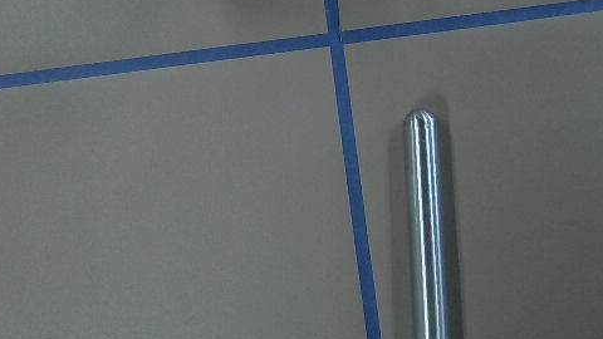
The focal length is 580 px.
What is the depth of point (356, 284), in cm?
41.6
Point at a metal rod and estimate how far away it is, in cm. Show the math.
Position in the image: (431, 314)
Edge pixels: (410, 241), (442, 240)
Size in pixels = sqrt((442 - 410)^2 + (241 - 240)^2) = 32 px
Actual size ≈ 2.1 cm
Distance = focal length * actual size / size in pixels = 580 * 2.1 / 32 = 38.1 cm
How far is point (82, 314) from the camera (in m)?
0.419
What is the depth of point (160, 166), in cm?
42.4
